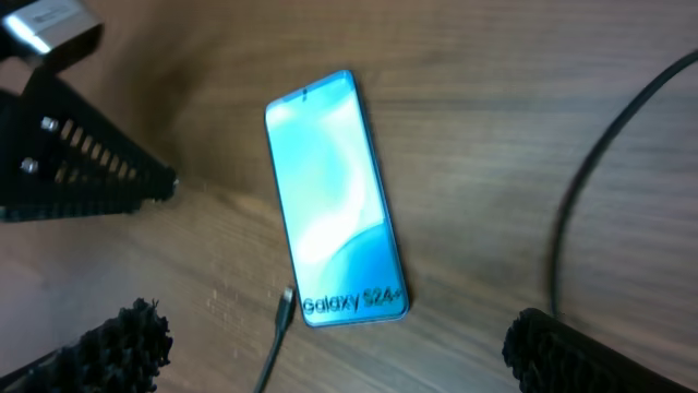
Estimate the distance from the camera to the phone. In centimetres, please. Leave out the unit.
Answer: 22.5
wondering how long the phone is
In centimetres, please. Leave out the unit.
Answer: 15.7
